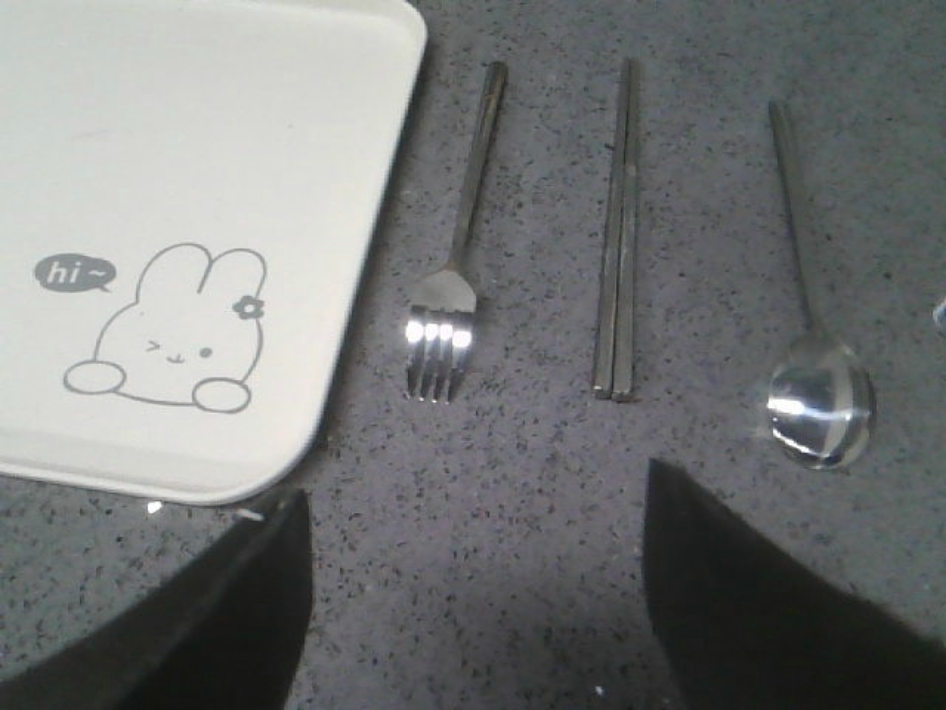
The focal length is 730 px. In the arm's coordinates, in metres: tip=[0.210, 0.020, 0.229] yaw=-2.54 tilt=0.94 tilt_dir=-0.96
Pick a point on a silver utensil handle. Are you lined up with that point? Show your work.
Silver utensil handle: pixel (497, 70)
Going straight down, the gripper lands at: (495, 668)
Offset right in the image: about 0.011 m
Offset up in the image: about 0.264 m
Image right, in the arm's axes = (cos(yaw), sin(yaw)) = (cos(-2.54), sin(-2.54)) = (-0.824, -0.566)
Image up, in the arm's axes = (-sin(yaw), cos(yaw)) = (0.566, -0.824)
Move = offset right * image right + offset up * image up = 0.011 * (-0.824, -0.566) + 0.264 * (0.566, -0.824) = (0.140, -0.224) m
Target = tip + move = (0.210, 0.020) + (0.140, -0.224) = (0.350, -0.204) m
Length of the move = sqrt(0.140^2 + (-0.224)^2) = 0.264 m
Lined up (within 0.02 m)? 0.264 >= 0.02, so no
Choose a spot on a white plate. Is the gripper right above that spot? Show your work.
White plate: pixel (198, 147)
Going straight down, the gripper lands at: (495, 668)
Offset right in the image: about -0.125 m
Offset up in the image: about 0.214 m
Image right, in the arm's axes = (cos(yaw), sin(yaw)) = (cos(-2.54), sin(-2.54)) = (-0.824, -0.566)
Image up, in the arm's axes = (-sin(yaw), cos(yaw)) = (0.566, -0.824)
Move = offset right * image right + offset up * image up = -0.125 * (-0.824, -0.566) + 0.214 * (0.566, -0.824) = (0.224, -0.106) m
Target = tip + move = (0.210, 0.020) + (0.224, -0.106) = (0.434, -0.086) m
Length of the move = sqrt(0.224^2 + (-0.106)^2) = 0.248 m
Lined up (within 0.02 m)? 0.248 >= 0.02, so no
